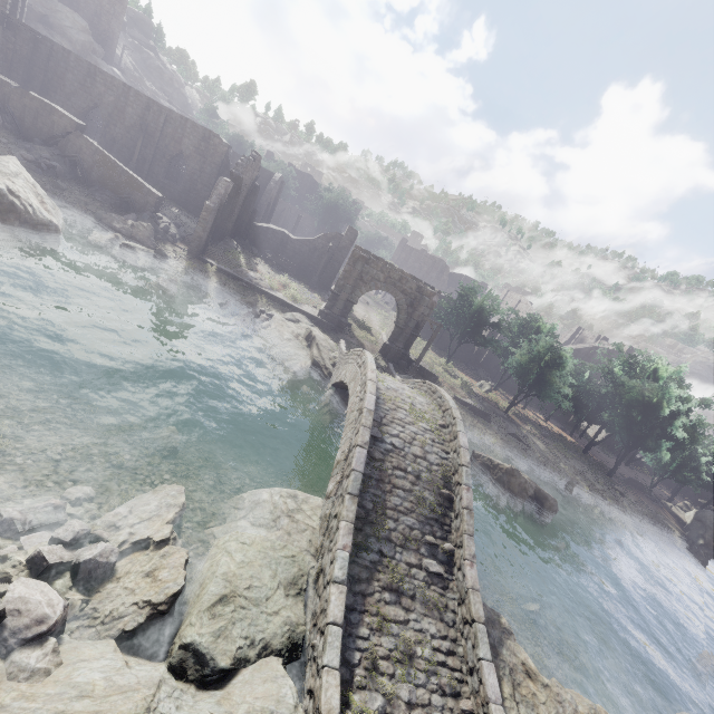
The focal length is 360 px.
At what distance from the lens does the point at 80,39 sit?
47.4 m

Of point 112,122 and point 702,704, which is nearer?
point 702,704

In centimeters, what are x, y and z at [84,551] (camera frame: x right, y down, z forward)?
(-521, 372, 682)

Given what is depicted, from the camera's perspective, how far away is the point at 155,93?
5938 centimetres

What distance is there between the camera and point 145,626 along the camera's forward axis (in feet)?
20.7

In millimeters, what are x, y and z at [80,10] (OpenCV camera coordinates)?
(-39083, -49031, 50531)

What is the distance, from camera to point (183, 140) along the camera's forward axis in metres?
32.5

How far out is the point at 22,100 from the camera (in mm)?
23391

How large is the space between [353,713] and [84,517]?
22.1 ft

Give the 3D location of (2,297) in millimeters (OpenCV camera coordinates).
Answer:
(-14170, -2388, 14281)

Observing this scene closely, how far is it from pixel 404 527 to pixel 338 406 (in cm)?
909

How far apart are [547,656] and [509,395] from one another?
37.2 metres

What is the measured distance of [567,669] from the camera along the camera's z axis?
12.5 metres

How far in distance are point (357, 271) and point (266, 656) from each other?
23.3 metres

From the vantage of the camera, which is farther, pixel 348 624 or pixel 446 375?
pixel 446 375

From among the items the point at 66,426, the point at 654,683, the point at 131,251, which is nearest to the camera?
the point at 66,426

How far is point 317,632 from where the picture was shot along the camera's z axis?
7414 mm

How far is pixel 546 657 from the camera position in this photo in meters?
12.2

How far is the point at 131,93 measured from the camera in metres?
31.0

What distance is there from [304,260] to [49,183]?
2001cm

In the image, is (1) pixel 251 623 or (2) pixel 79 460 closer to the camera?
(1) pixel 251 623

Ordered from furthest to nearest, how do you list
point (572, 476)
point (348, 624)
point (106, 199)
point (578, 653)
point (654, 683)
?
point (572, 476), point (106, 199), point (654, 683), point (578, 653), point (348, 624)

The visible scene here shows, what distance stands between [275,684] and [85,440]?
8147 mm
